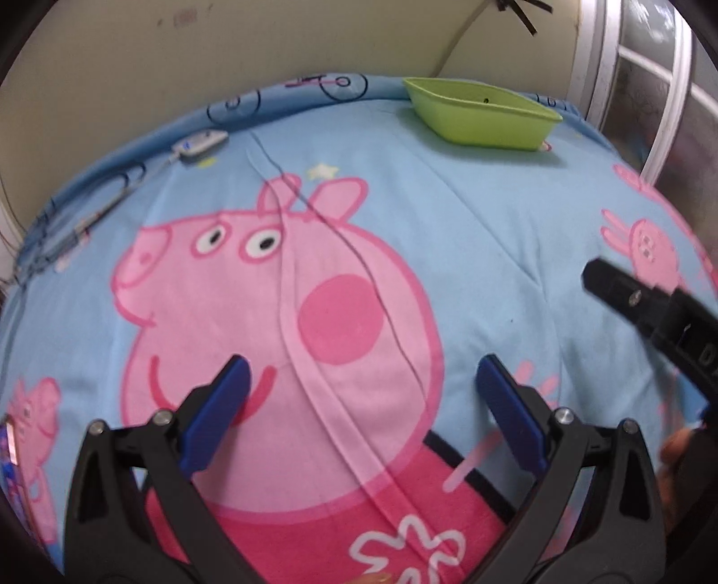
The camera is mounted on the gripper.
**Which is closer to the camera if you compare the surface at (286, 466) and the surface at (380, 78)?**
the surface at (286, 466)

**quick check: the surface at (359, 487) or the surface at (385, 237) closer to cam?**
the surface at (359, 487)

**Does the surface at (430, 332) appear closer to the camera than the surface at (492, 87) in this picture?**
yes

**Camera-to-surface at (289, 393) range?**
110 mm

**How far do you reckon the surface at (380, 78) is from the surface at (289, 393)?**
415 mm

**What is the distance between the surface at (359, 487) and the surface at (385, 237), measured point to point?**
134 mm

